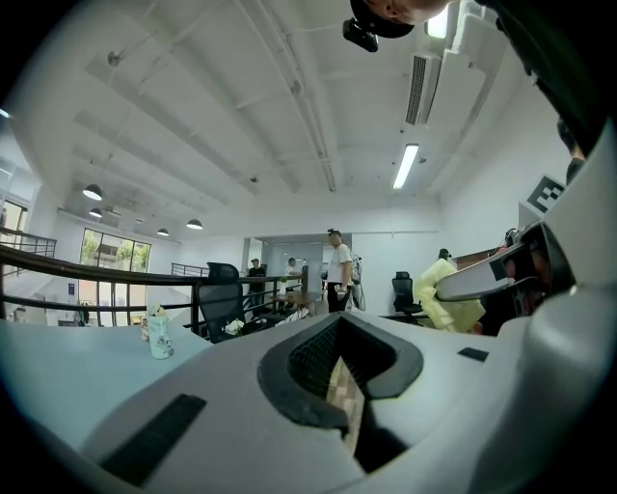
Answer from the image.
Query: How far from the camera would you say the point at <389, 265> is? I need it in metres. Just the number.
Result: 3.29
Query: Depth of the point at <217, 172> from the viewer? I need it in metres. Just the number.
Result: 3.54
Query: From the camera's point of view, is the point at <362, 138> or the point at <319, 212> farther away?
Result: point at <319, 212>
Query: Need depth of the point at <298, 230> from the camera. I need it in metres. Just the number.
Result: 4.31
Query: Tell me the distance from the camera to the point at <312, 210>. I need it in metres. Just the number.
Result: 4.25
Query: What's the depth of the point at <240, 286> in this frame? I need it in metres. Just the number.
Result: 1.32
